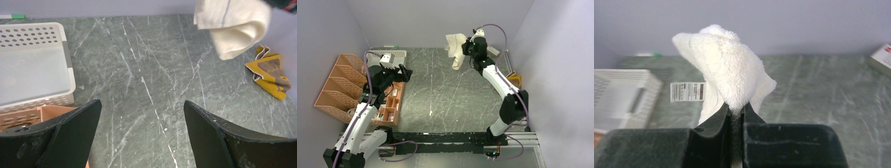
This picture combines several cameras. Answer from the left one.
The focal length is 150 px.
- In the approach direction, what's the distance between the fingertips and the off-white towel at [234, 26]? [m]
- 0.218 m.
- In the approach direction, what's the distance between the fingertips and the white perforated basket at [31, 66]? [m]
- 0.206 m.
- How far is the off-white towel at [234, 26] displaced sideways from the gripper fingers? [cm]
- Right: 18.8 cm.
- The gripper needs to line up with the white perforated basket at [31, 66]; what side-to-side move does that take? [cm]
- Left: 30.6 cm.
